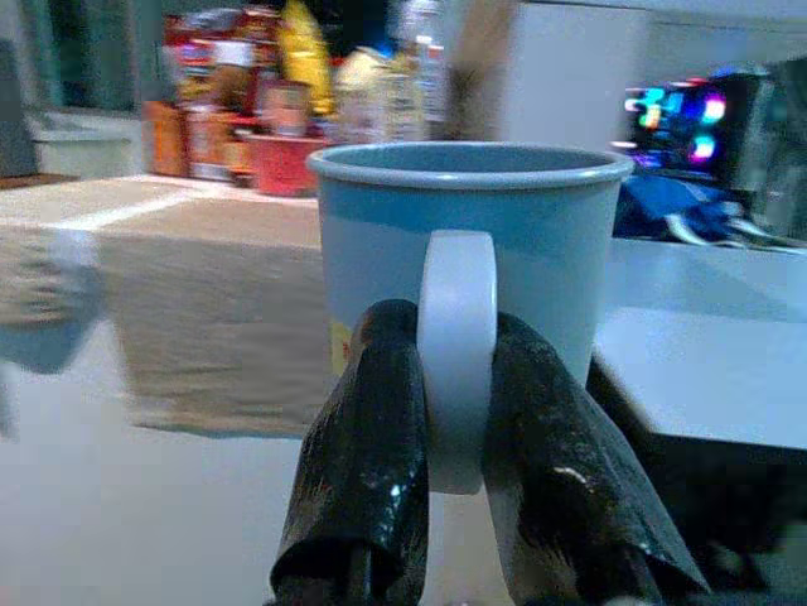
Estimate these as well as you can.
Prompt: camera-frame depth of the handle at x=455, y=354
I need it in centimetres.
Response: 7.5 cm

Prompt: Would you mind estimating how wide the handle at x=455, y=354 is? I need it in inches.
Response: 0.4 in

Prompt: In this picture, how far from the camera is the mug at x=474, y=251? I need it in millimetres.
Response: 89 mm

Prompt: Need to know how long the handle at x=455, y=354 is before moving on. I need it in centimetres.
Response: 4.6 cm

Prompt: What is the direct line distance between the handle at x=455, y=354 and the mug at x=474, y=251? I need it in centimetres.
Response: 2.2 cm

